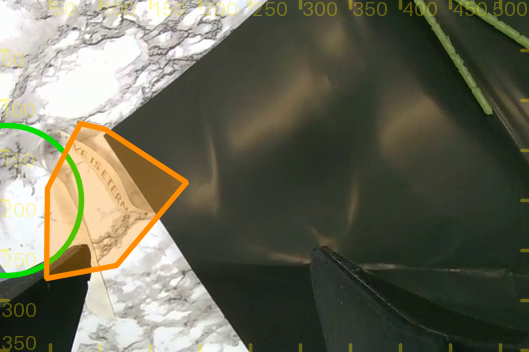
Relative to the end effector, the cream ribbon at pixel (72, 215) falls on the left.
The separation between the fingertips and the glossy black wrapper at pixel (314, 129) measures 18.9 cm.
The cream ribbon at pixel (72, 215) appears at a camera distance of 38.7 cm.
